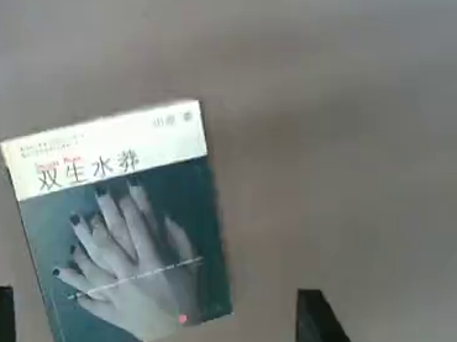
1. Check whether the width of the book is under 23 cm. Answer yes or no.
yes
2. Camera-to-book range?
41.2 cm
